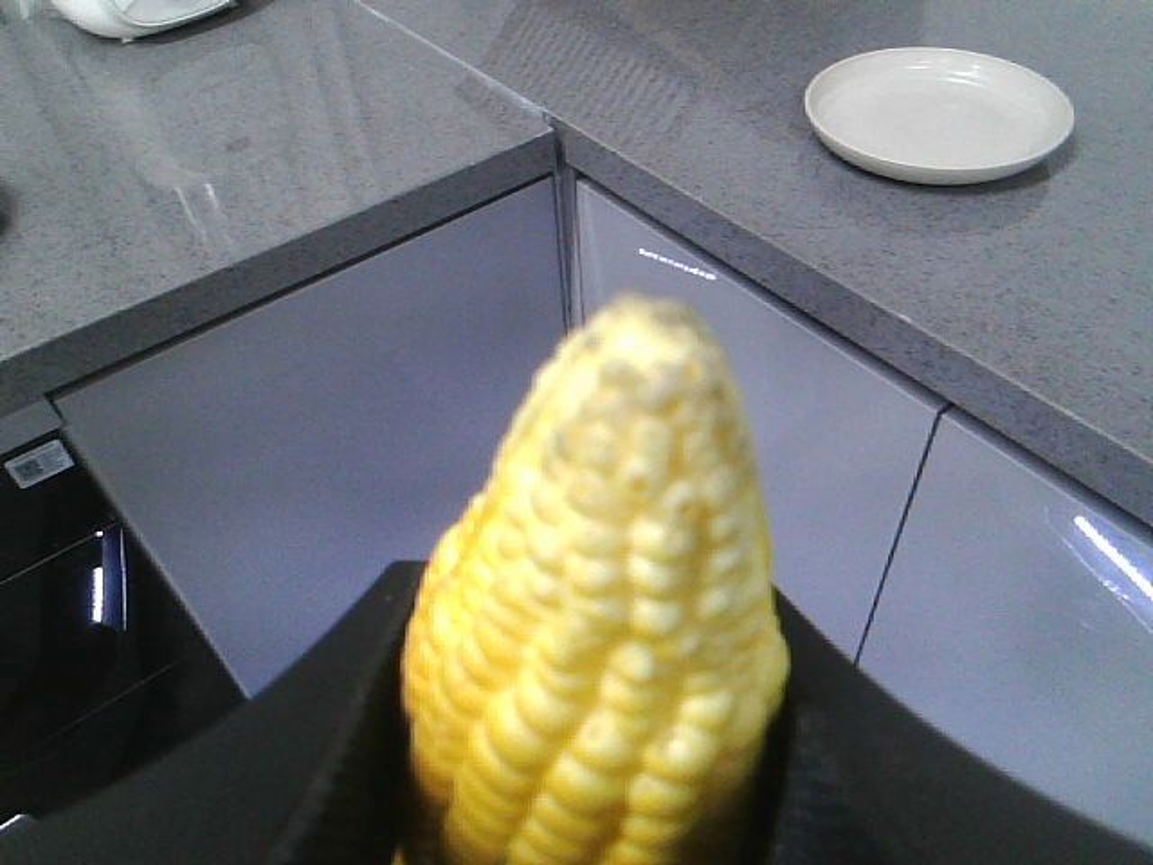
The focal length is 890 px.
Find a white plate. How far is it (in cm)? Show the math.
Position in the image: (923, 116)
Edges: (809, 115), (1072, 115)
Size in pixels = 1072 - 809 = 263 px
Physical size ≈ 20.0 cm
Depth = focal length × physical size / size in pixels = 890 × 20.0 / 263 = 67.7 cm
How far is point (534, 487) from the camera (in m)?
0.080
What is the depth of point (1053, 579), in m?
0.631
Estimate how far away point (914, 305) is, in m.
0.593
